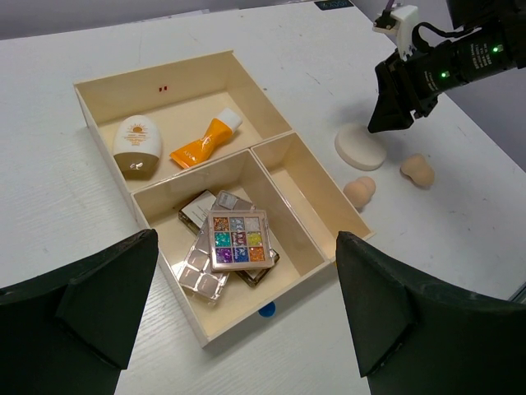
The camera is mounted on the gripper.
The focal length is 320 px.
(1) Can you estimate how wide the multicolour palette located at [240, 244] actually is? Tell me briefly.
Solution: Probably around 6.9 cm.
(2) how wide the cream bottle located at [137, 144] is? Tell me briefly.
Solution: Somewhere near 5.9 cm.
